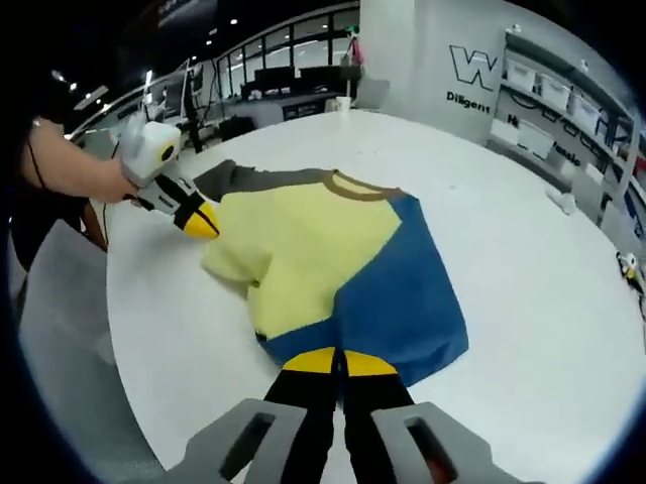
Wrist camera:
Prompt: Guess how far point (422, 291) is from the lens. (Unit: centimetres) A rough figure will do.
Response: 19 cm

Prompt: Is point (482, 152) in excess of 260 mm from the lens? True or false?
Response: true

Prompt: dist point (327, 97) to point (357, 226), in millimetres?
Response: 2477 mm

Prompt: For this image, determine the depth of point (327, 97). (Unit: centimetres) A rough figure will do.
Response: 200 cm

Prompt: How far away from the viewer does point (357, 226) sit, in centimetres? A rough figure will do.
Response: 27 cm

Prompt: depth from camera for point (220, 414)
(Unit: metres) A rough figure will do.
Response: 0.12 m

